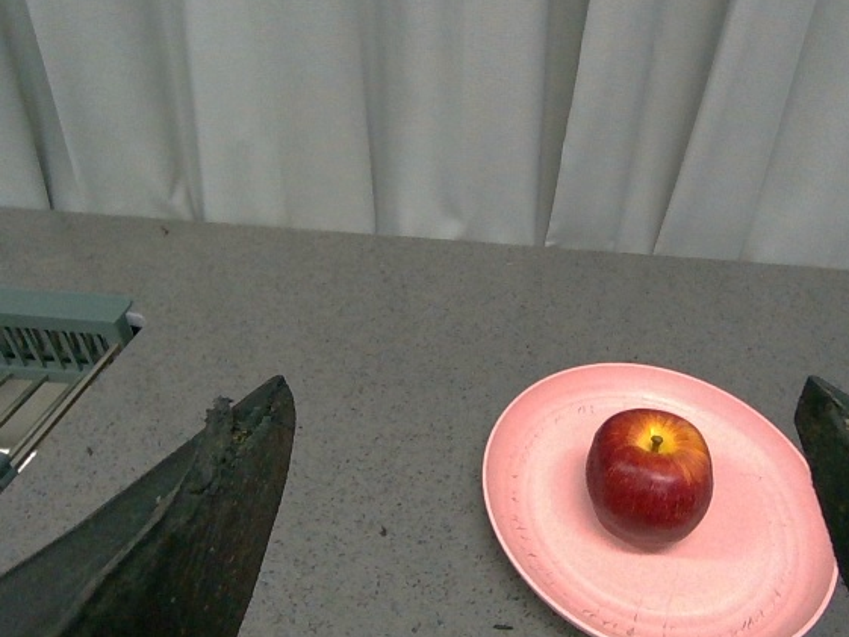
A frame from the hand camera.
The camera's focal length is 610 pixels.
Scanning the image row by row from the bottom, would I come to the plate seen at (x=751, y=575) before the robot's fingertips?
yes
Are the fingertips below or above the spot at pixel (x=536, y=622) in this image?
above
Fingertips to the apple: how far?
~280 mm
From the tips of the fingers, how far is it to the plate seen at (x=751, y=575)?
~350 mm
